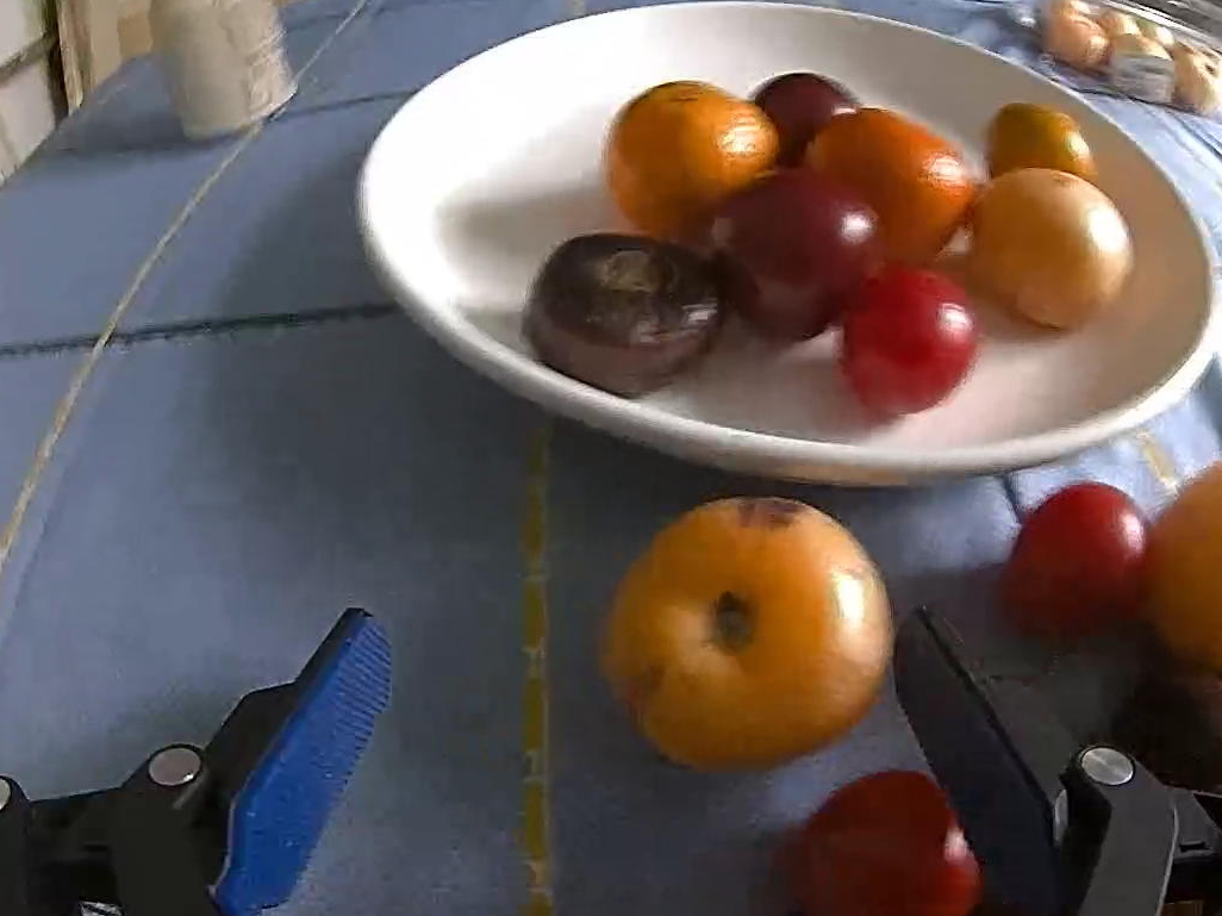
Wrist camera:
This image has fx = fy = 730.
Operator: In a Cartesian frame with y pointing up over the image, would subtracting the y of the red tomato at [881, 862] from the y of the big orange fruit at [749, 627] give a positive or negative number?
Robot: positive
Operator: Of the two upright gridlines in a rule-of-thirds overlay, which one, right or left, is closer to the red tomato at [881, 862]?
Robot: right
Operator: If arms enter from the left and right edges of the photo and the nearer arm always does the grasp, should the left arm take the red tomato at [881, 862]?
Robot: no
